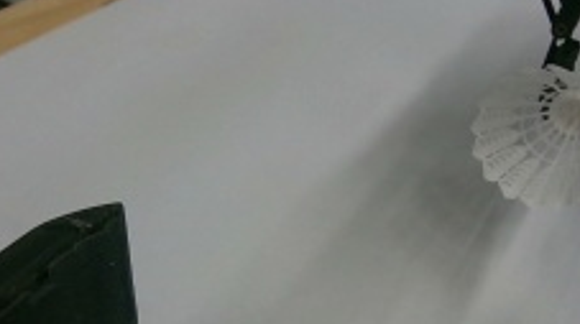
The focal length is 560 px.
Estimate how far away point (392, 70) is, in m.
0.439
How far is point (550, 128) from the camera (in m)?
0.264
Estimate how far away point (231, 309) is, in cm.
28.2
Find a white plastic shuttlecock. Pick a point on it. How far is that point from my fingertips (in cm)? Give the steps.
Where the fingertips would meet: pixel (400, 243), depth: about 11.4 cm
White plastic shuttlecock: pixel (550, 121), depth: about 26.2 cm
Ahead = object depth - fingertip depth = 26.2 - 11.4 = 14.8 cm
Right of the fingertips: about 8.4 cm
Down from the fingertips: about -4.8 cm
Straight-line distance = sqrt(ahead^2 + right^2 + down^2) = sqrt(14.8^2 + 8.4^2 + (-4.8)^2) = 17.7 cm
